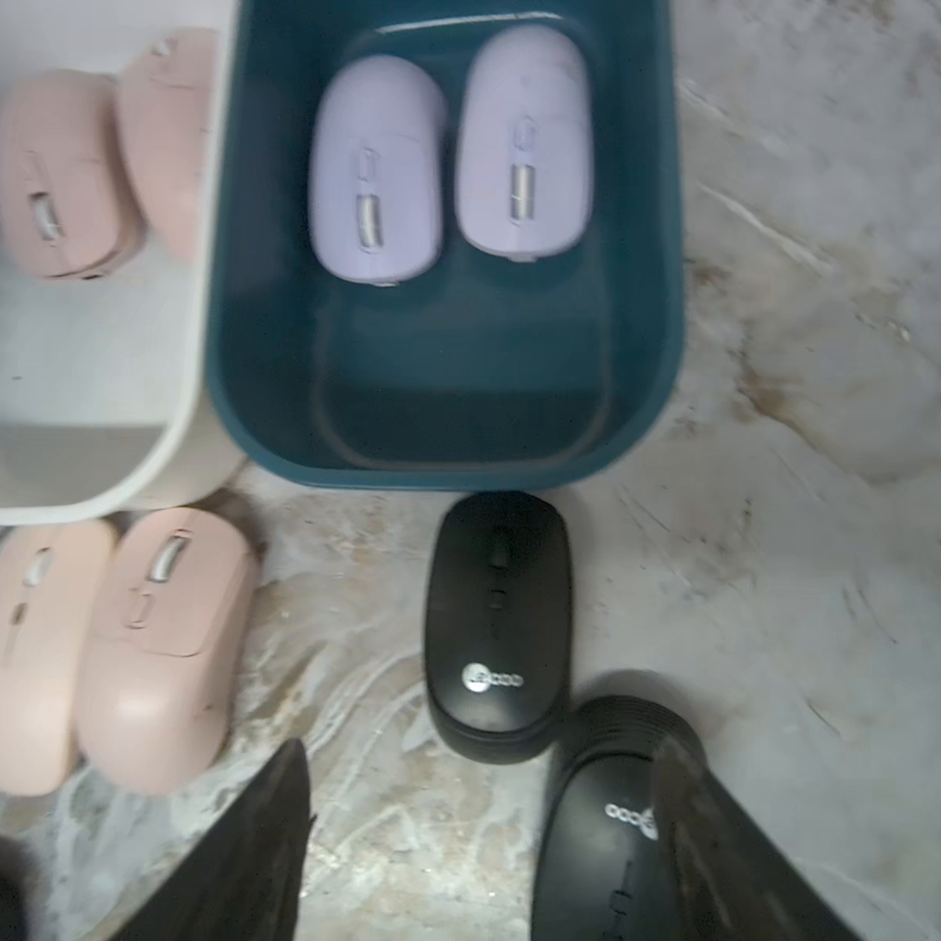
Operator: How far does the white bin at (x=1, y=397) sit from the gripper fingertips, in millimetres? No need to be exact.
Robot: roughly 302 millimeters
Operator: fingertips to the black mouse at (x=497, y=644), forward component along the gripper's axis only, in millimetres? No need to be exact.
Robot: roughly 84 millimeters
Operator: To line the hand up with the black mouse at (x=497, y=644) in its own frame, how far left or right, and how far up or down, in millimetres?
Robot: right 4 millimeters and down 52 millimeters
